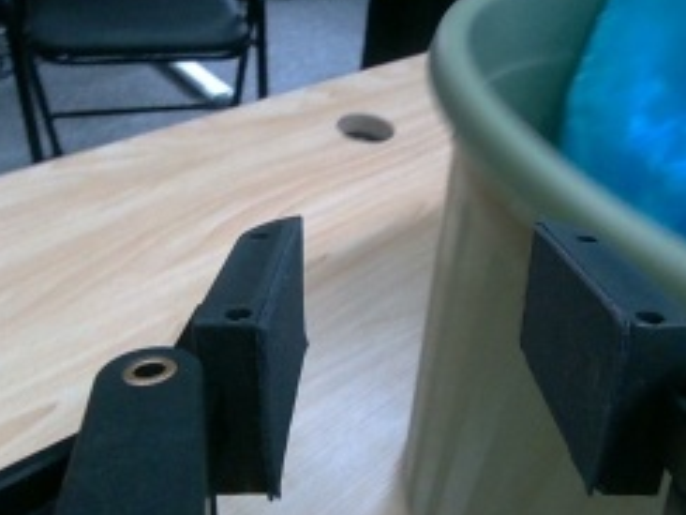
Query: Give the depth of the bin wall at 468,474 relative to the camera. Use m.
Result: I'd say 0.202m.
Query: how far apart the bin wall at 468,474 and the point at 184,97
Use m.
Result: approx 1.661m
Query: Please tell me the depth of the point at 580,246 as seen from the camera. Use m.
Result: Roughly 0.093m from the viewpoint.
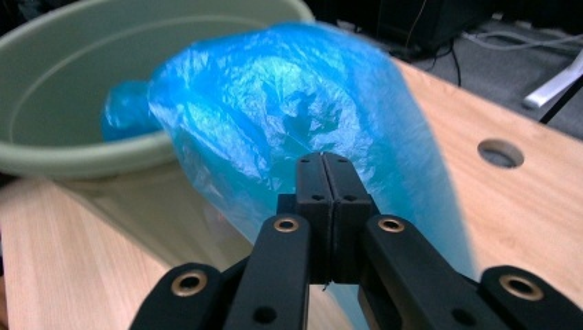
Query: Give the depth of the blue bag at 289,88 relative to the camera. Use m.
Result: I'd say 0.150m.
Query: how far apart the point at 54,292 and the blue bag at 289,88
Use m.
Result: approx 0.312m
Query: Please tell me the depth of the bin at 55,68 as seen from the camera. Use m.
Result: Roughly 0.233m from the viewpoint.
